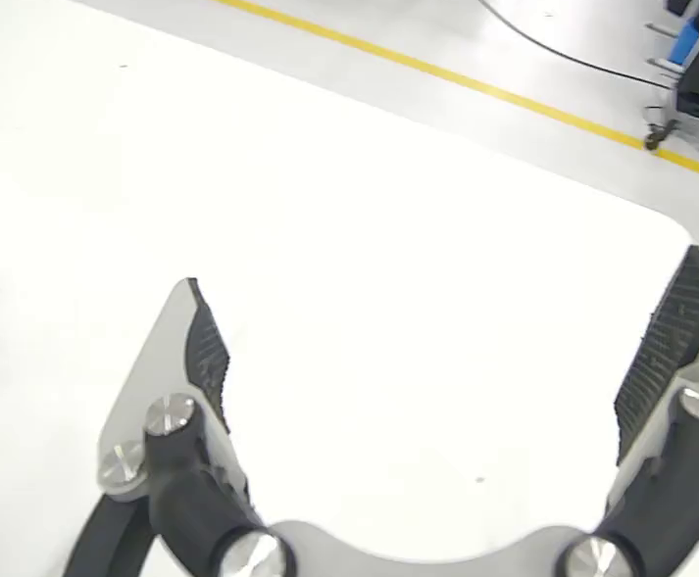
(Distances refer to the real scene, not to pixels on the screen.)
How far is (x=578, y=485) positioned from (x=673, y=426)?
0.760 feet

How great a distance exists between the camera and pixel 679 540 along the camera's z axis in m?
0.060

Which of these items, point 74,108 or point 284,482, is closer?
point 284,482

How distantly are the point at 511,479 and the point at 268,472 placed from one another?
0.135m

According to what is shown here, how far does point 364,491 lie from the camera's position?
25.7cm

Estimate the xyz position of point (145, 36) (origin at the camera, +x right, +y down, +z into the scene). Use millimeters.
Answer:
(-210, -263, 491)

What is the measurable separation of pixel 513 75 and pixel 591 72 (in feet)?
1.587

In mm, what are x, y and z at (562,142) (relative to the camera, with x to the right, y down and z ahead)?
(857, -584, 1741)

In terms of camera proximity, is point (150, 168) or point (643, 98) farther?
point (643, 98)

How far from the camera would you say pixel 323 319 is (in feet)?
1.033

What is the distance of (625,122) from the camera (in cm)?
190.0

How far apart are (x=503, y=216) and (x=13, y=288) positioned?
356 mm

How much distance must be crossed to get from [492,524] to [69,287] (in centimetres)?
28.6

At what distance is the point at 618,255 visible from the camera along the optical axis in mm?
380

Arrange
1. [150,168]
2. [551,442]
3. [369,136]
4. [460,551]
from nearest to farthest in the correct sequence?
[460,551]
[551,442]
[150,168]
[369,136]

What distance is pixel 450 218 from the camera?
38.4 centimetres

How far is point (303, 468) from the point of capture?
0.261 m

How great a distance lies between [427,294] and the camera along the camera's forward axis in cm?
33.5

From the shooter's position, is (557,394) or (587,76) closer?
(557,394)

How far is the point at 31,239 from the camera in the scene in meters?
0.328

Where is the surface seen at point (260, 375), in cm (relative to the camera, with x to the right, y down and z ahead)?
(-4.9, 5.0, 28.9)

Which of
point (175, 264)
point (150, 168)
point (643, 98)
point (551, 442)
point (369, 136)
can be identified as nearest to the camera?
point (551, 442)

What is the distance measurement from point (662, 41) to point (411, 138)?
124.03 inches
